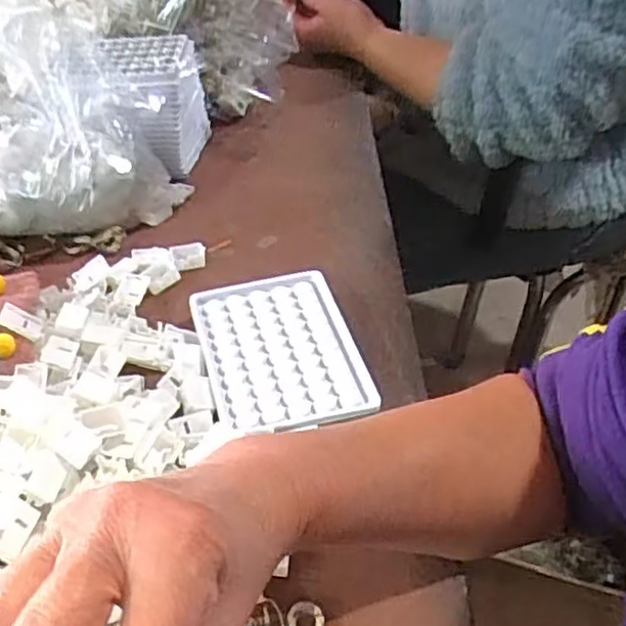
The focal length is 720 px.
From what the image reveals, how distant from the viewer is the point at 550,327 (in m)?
1.12

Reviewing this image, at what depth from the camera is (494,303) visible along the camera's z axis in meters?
1.57

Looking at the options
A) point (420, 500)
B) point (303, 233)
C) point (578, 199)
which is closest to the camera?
point (420, 500)

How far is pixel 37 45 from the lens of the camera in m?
0.52

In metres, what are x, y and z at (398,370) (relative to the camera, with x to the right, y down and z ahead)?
(0.053, 0.038, 0.464)

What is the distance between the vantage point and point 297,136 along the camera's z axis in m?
0.71

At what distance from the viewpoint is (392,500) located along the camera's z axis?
30.9 centimetres

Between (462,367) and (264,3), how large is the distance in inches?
37.83

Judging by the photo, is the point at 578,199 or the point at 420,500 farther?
the point at 578,199

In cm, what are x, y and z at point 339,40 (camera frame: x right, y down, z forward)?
(2.5, -29.5, 81.0)

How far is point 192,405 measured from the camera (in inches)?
16.69

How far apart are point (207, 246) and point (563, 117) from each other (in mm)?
396

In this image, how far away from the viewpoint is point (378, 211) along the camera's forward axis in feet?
2.01

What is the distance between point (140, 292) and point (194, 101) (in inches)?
8.53

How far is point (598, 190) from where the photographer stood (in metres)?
0.88

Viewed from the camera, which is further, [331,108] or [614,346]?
[331,108]

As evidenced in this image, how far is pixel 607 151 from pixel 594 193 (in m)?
0.05

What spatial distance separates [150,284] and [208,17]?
0.32 meters

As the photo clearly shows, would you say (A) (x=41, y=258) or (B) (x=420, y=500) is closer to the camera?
(B) (x=420, y=500)

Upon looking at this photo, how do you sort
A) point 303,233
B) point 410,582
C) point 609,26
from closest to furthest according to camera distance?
point 410,582
point 303,233
point 609,26

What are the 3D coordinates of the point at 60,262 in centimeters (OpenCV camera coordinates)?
(-20.3, -4.0, 56.1)

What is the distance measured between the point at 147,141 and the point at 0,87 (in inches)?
4.77

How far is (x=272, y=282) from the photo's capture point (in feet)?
1.66
